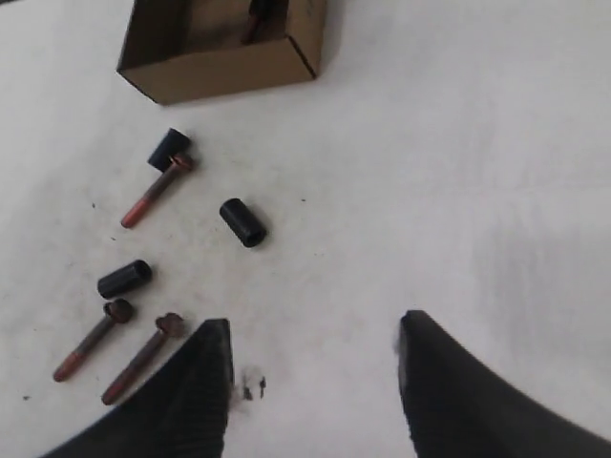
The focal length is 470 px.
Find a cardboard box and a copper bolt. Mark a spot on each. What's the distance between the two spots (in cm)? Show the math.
Cardboard box: at (192, 54), depth ≈ 32.1 cm
Copper bolt: at (181, 166), depth ≈ 34.6 cm
Gap in the image plane ≈ 7.5 cm
Depth gap = 34.6 − 32.1 = 2.5 cm
Straight-line distance = √(gap in the image plane² + depth gap²) = √(7.5² + 2.5²) = 7.9 cm
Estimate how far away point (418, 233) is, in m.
0.271
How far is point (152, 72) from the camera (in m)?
0.332
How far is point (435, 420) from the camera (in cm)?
9.1
